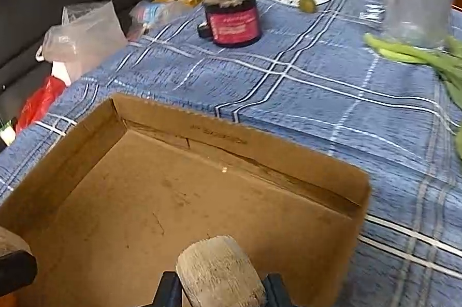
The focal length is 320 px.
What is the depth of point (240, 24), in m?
0.29
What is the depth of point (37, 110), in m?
0.59
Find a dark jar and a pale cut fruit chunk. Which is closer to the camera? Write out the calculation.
Dark jar: at (231, 17), depth ≈ 28.7 cm
Pale cut fruit chunk: at (220, 290), depth ≈ 10.3 cm
Comparison: 10.3 < 28.7
Closer: pale cut fruit chunk
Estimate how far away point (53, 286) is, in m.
0.19
